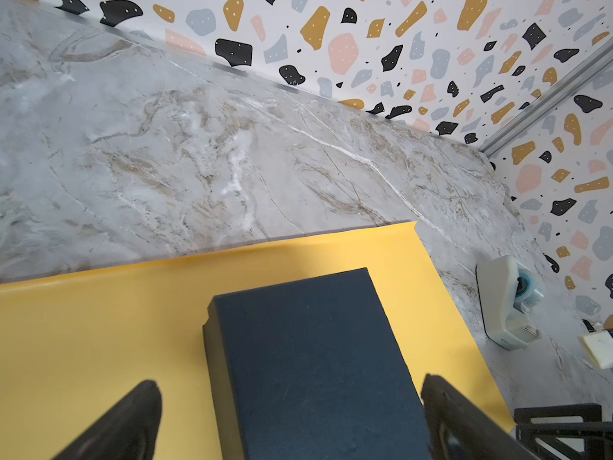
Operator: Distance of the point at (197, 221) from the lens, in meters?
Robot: 0.265 m
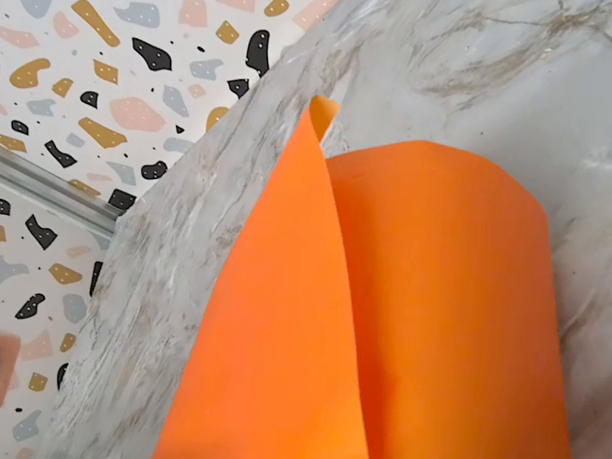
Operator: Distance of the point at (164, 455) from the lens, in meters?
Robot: 0.188 m
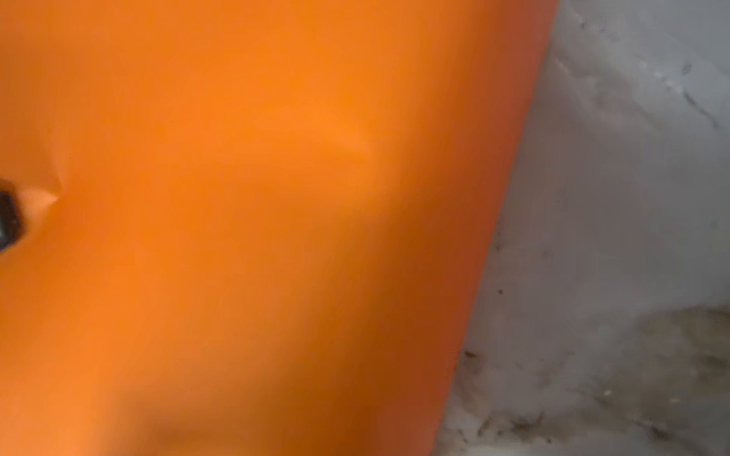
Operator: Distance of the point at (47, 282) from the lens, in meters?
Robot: 0.108 m
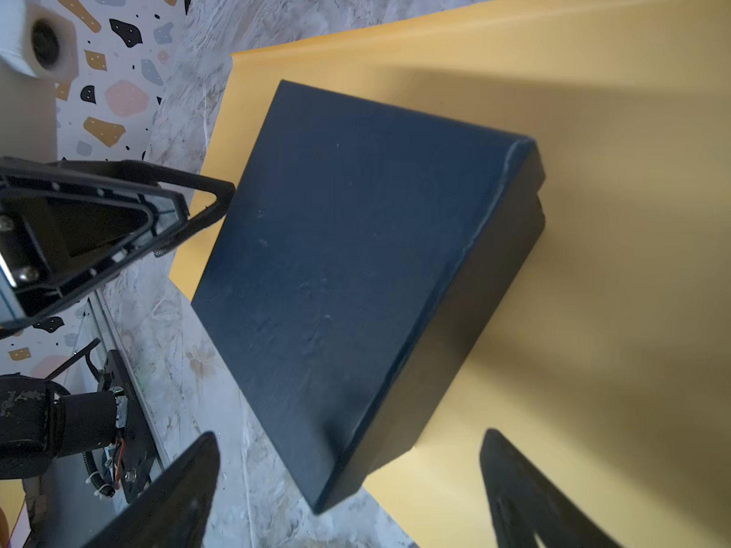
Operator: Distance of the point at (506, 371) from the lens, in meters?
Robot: 0.147 m
